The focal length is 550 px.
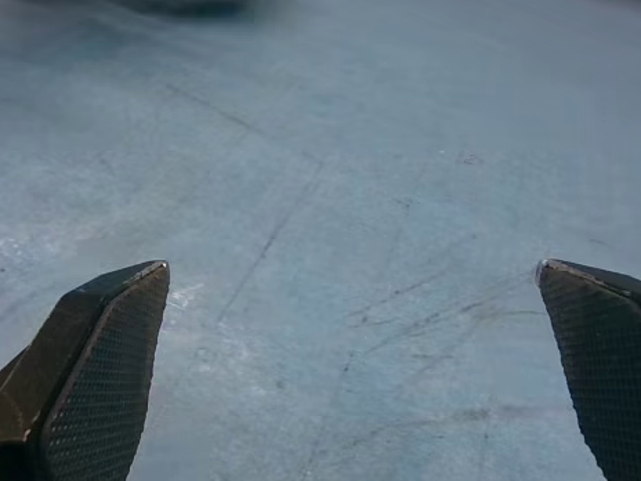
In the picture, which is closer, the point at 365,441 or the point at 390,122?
the point at 365,441

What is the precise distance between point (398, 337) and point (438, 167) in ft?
0.298

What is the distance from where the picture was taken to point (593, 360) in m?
0.088

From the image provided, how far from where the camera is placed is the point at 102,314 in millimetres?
74

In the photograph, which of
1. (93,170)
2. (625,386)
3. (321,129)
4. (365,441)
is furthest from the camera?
(321,129)

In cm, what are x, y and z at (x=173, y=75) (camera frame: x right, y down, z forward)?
(-6.7, -7.5, 24.2)

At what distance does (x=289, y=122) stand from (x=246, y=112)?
0.019 metres

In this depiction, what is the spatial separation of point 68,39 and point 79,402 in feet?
0.763

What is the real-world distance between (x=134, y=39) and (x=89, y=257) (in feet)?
0.467

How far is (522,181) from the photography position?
0.752ft

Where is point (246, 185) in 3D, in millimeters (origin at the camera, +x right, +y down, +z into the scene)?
(-27, -20, 198)

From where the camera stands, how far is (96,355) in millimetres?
70

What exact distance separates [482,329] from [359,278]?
4.0 centimetres

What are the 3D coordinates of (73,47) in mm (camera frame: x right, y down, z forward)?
(-114, -89, 242)

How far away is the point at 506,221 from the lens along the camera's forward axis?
208 mm

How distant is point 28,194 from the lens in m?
0.175

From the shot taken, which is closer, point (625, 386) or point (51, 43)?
point (625, 386)

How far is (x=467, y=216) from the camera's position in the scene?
206 millimetres

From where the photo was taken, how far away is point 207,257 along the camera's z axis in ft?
0.560

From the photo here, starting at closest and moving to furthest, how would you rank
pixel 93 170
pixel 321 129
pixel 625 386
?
pixel 625 386 < pixel 93 170 < pixel 321 129

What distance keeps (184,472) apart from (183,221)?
0.082 meters

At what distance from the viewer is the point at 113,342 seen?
0.076 metres

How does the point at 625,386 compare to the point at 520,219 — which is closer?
the point at 625,386
